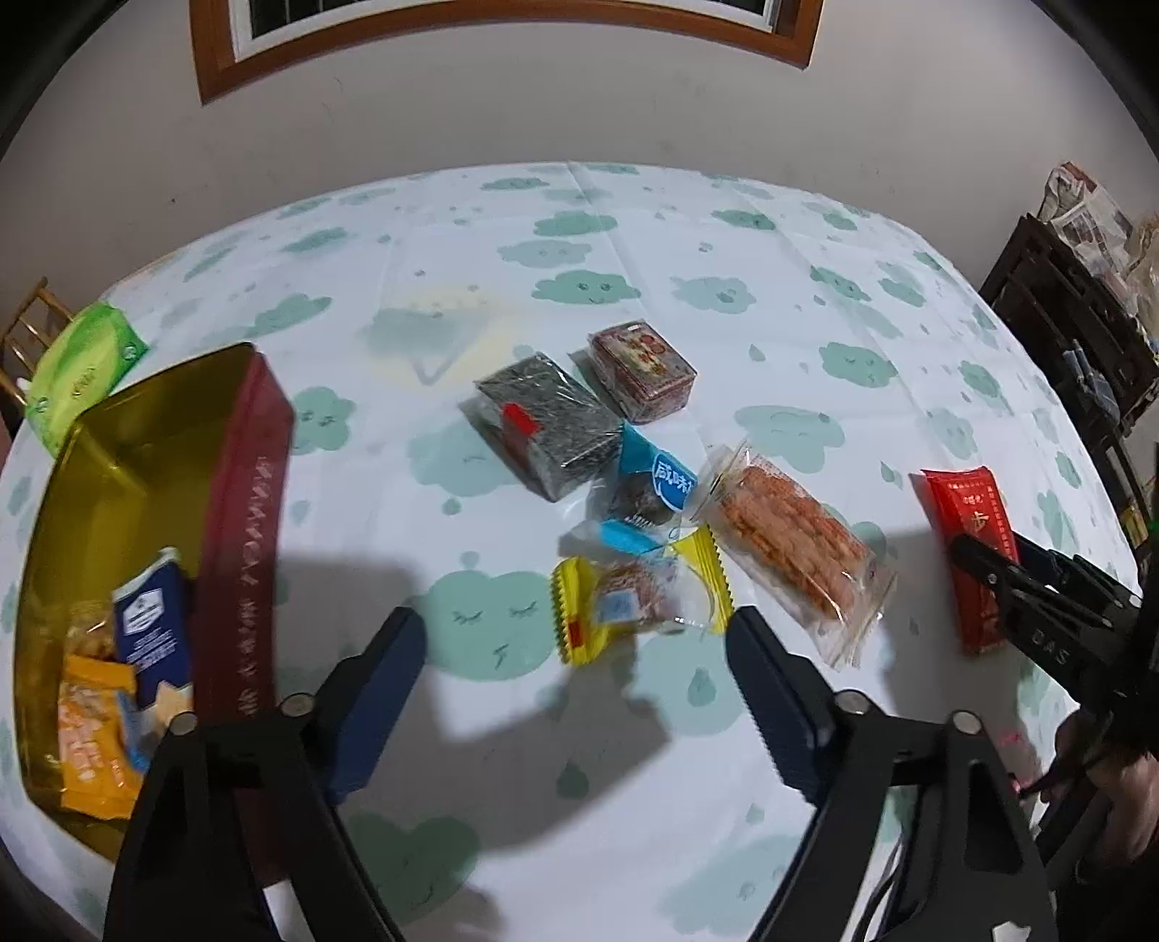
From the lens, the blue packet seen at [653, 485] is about 15.7 centimeters away.
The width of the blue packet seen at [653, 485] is 2.8 centimeters.
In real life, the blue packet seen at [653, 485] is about 4.1 centimeters long.
